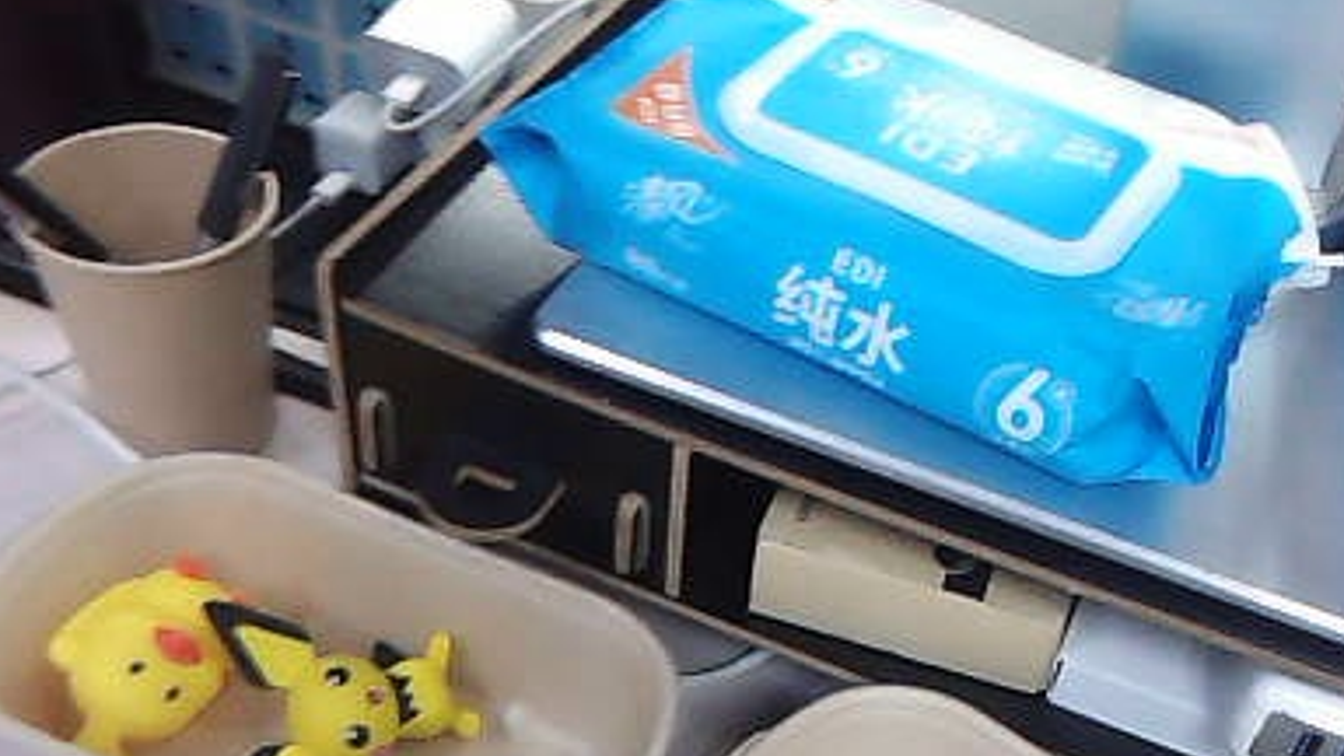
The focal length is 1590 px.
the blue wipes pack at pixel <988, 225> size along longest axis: 19 cm
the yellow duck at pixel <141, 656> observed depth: 43 cm
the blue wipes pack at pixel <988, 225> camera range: 40 cm
